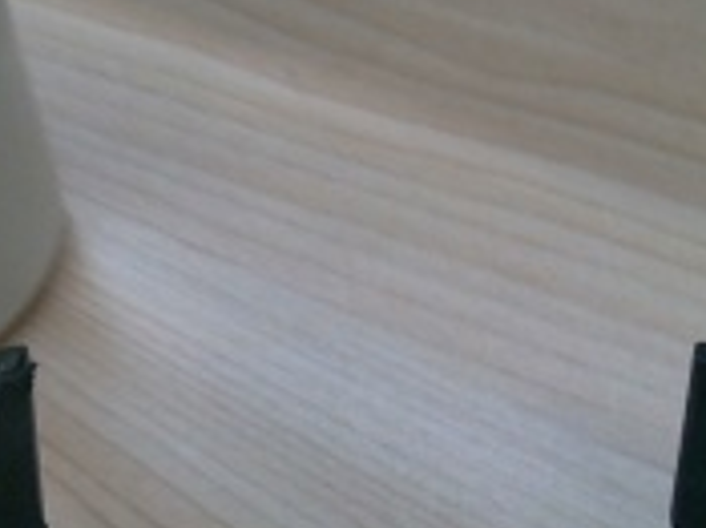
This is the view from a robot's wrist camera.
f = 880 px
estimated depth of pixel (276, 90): 18.2 cm
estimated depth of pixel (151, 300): 14.9 cm
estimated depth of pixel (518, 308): 15.1 cm
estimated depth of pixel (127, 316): 14.7 cm
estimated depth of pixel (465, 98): 18.2 cm
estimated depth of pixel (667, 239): 16.2 cm
